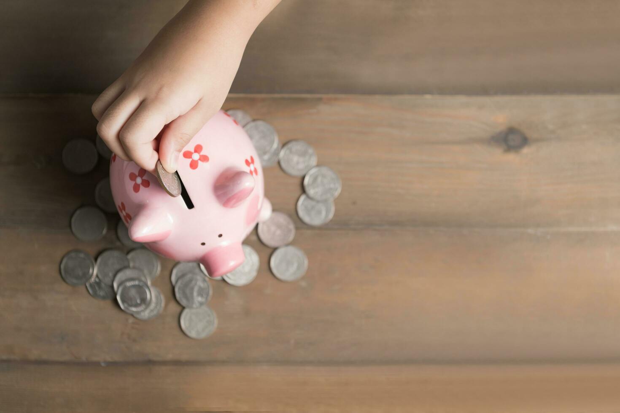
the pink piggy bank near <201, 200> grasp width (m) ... 0.083
